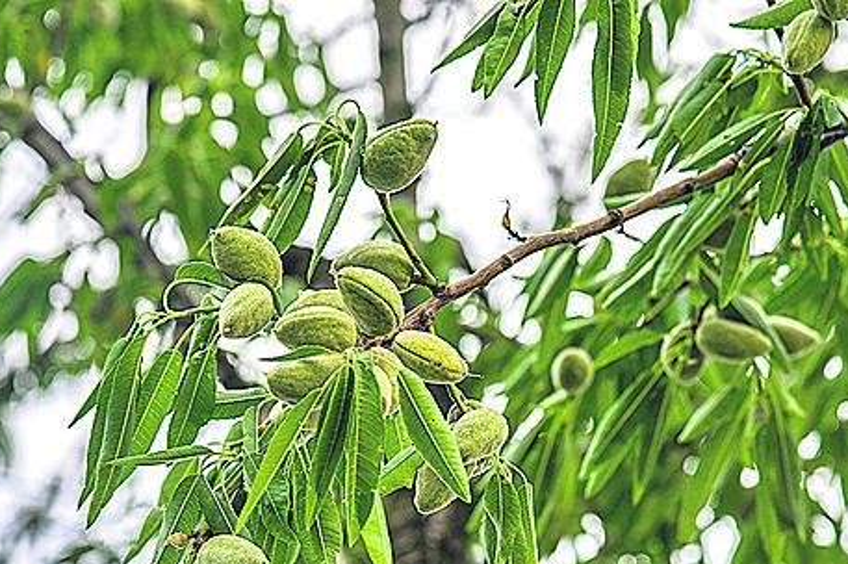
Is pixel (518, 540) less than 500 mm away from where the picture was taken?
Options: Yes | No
No
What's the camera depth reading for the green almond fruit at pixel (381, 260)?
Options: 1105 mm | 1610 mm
1105 mm
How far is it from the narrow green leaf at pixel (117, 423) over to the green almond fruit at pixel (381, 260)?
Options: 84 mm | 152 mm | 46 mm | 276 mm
152 mm
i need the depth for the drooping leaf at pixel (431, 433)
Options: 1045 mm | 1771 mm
1045 mm
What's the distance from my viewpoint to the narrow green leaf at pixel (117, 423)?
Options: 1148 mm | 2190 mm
1148 mm
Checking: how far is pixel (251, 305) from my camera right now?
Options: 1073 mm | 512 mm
1073 mm
